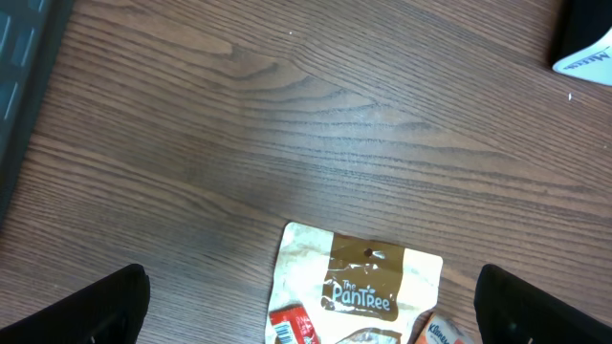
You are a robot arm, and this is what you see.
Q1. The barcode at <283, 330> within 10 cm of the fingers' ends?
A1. No.

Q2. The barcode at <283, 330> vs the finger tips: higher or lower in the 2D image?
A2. Lower.

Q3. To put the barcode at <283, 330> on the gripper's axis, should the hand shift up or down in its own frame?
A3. Down.

